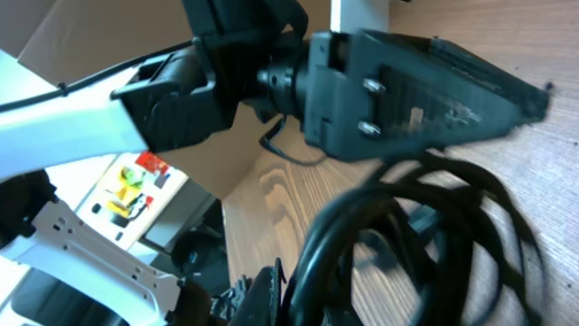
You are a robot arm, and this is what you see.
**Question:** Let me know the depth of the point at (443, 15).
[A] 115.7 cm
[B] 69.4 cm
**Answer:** B

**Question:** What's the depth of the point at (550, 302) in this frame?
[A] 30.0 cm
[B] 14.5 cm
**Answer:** A

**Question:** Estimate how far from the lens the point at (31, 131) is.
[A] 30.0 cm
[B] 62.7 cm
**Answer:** A

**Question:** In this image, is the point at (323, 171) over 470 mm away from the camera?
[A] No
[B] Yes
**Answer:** B

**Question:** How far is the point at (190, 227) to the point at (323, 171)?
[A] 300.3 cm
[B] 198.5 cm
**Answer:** B

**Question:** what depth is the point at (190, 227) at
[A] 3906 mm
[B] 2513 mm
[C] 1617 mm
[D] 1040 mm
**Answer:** B

